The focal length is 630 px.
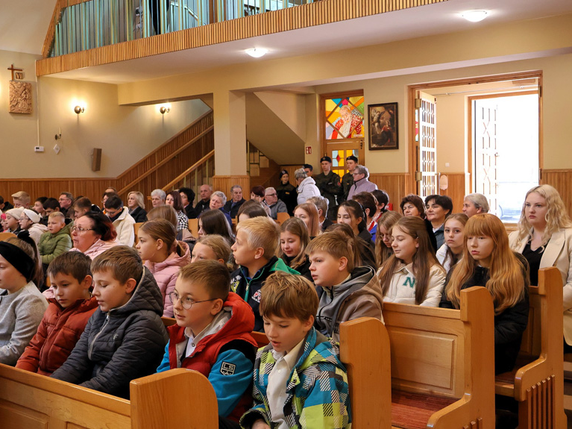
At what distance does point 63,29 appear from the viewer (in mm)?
12536

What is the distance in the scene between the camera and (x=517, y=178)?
60.6 feet

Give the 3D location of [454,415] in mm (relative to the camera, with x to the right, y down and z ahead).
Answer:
(709, 847, 2640)

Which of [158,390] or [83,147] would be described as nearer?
[158,390]

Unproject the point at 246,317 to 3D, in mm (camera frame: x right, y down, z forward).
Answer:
(-159, 413, 2506)

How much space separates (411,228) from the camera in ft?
12.0

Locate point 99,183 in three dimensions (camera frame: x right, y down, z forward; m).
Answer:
(-4.27, -0.70, 14.26)

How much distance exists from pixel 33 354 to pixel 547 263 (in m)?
3.00

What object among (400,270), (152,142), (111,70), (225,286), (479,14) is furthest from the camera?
(152,142)

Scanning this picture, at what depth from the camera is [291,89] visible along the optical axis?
13565mm

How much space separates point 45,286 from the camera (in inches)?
216

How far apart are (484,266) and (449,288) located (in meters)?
0.23

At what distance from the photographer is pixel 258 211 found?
549 cm

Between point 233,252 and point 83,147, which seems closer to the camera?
point 233,252

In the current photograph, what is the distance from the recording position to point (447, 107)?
14.4m

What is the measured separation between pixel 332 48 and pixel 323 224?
4430mm

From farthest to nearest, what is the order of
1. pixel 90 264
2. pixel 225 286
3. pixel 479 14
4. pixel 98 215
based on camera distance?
1. pixel 479 14
2. pixel 98 215
3. pixel 90 264
4. pixel 225 286

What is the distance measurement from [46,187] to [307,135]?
584cm

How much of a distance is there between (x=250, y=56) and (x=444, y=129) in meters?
5.59

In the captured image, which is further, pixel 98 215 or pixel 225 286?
pixel 98 215

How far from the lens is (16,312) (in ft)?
10.5

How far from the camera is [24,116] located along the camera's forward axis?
12.9 meters

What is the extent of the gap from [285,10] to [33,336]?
703cm
